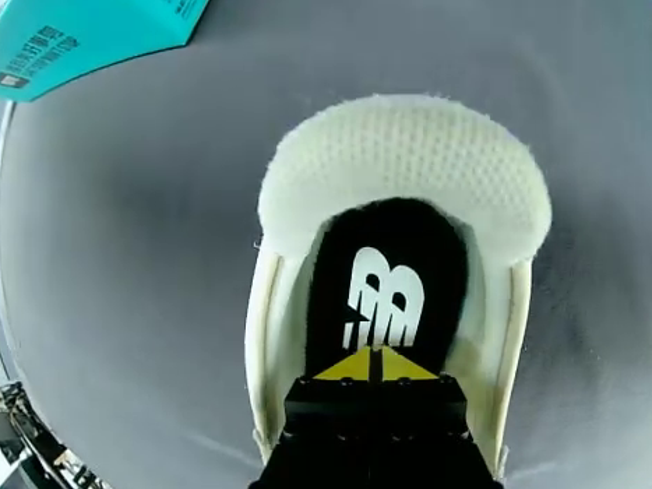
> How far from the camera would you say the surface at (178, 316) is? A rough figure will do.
176 millimeters, roughly.
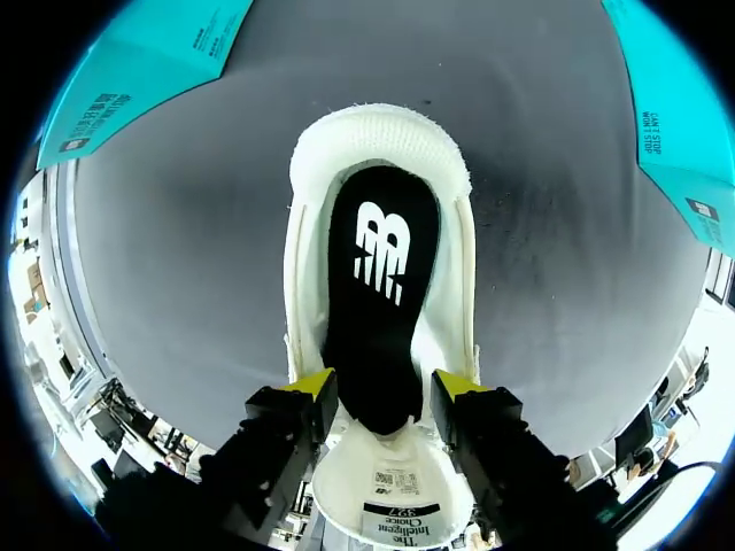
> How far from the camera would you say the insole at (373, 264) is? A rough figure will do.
129 millimeters, roughly.
